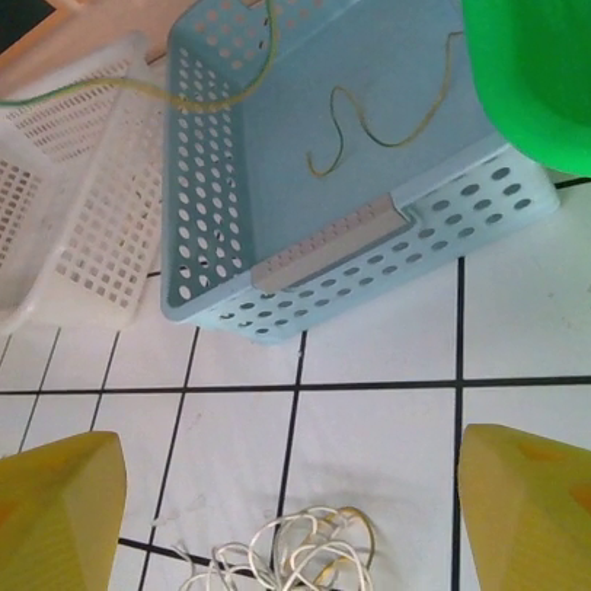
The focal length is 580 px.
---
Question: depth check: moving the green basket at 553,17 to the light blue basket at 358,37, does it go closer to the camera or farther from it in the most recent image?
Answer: Farther

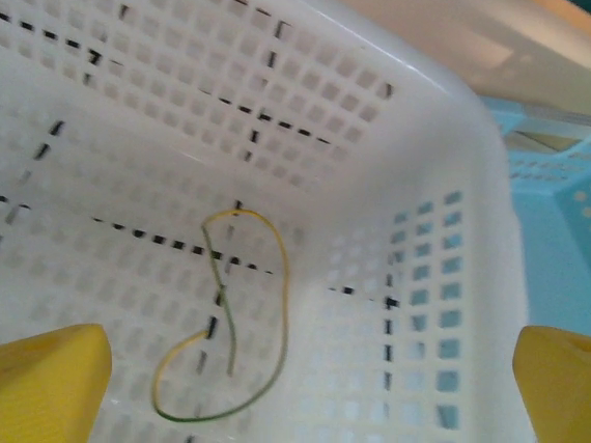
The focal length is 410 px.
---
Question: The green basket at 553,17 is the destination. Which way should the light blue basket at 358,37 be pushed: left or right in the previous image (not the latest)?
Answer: Right

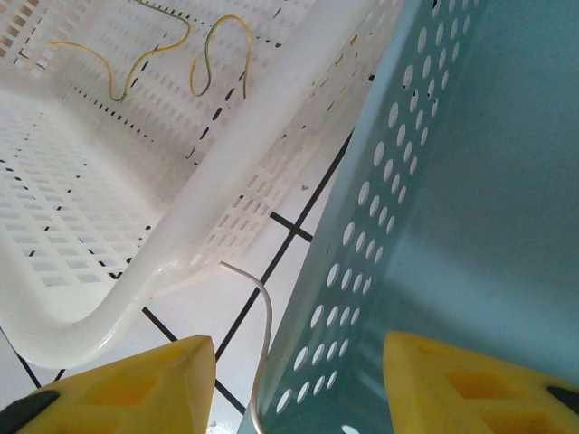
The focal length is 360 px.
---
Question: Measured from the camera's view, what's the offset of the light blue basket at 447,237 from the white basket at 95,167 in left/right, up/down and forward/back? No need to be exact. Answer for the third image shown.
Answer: Right by 23 cm / down by 5 cm / back by 12 cm

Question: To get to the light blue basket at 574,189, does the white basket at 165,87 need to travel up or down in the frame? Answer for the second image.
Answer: Down

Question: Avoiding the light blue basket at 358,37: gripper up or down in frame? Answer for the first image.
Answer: Down

